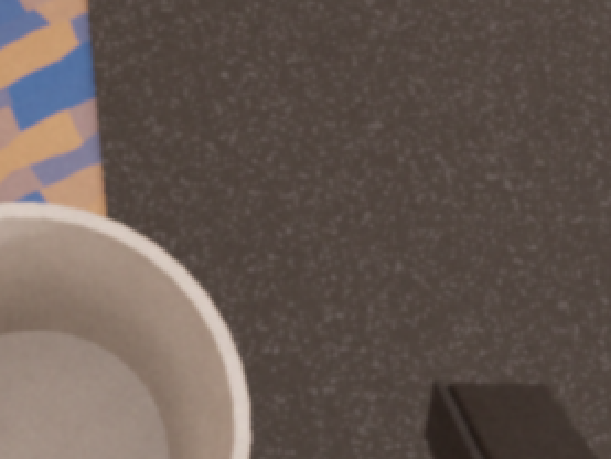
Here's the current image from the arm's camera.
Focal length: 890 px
(1) Of the two, point (484, 69) and point (95, 228), which one is farther back?
Solution: Point (484, 69) is more distant.
(2) Pick the farther one: the mug at (20, 446) or point (422, 413).
Solution: It would be point (422, 413).
(3) Point (118, 252) further away than point (468, 270)?
Solution: no
(4) Depth of point (208, 206) from the viewer (cm)?
Solution: It's roughly 30.3 centimeters from the lens.
(5) From this vantage point, how far off is point (561, 327) (cm)?
Solution: Looks like 32.3 centimeters.
